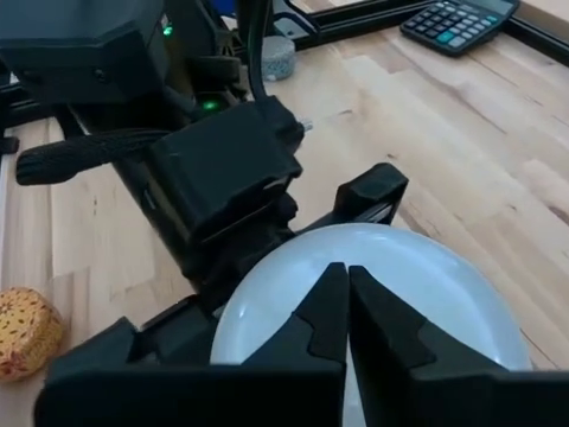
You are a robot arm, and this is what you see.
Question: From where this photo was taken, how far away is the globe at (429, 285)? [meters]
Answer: 0.113 meters from the camera.

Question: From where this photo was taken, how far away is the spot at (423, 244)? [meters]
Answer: 0.121 meters from the camera.

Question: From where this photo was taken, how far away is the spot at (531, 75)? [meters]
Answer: 0.353 meters from the camera.

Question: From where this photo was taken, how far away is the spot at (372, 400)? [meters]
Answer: 0.076 meters from the camera.

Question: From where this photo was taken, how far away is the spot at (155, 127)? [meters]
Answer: 0.162 meters from the camera.

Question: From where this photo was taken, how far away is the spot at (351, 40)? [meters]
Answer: 0.397 meters from the camera.

